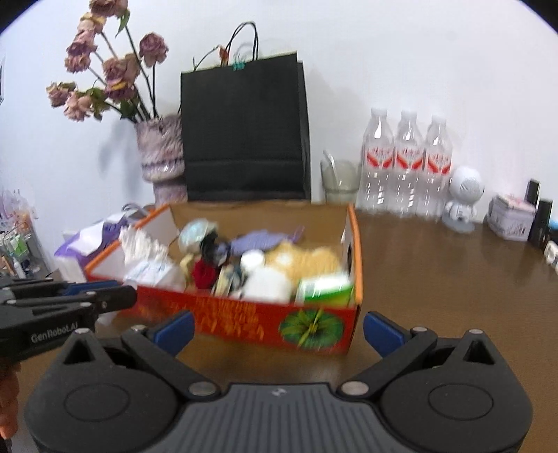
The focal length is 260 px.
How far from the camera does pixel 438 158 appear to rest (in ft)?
1.375

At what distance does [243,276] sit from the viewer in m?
0.279

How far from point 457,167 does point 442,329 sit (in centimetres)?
39.5

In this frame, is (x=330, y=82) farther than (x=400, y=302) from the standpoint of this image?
Yes

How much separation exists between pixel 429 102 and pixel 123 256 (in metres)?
0.637

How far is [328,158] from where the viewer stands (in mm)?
535

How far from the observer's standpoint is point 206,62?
44.1cm

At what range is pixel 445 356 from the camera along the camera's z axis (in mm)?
73

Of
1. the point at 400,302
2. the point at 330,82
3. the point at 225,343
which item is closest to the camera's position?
the point at 225,343

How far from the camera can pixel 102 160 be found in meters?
0.710

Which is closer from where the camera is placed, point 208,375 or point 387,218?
point 208,375

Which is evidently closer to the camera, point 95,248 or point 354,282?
point 354,282

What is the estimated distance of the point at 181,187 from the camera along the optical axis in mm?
578

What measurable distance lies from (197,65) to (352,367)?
607mm

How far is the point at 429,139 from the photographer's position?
424mm

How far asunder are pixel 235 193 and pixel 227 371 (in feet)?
1.210

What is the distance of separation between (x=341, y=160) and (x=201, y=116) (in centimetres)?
31.0

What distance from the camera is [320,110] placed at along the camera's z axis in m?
0.491

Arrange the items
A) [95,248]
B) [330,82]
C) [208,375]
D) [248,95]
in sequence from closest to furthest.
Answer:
[208,375]
[95,248]
[248,95]
[330,82]

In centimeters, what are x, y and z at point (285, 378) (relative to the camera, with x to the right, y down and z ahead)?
(0.5, 11.9, 22.3)

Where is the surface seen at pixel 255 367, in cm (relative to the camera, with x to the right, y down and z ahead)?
(-2.4, 11.4, 23.5)

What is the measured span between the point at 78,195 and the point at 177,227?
761 millimetres

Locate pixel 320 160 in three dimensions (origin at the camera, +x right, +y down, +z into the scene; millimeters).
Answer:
(88, -201, 544)
